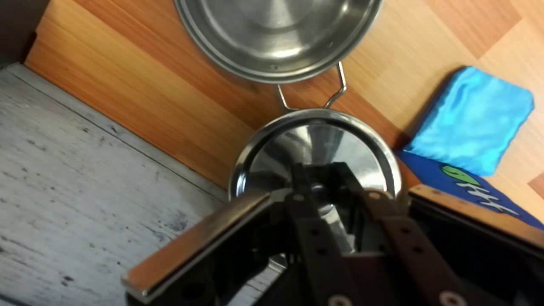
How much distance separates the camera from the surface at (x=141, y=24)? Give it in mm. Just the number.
186

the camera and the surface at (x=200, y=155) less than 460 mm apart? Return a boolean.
true

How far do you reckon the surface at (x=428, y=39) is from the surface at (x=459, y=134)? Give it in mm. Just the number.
69

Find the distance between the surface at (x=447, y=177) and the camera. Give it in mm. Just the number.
199

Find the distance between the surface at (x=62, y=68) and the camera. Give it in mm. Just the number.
197

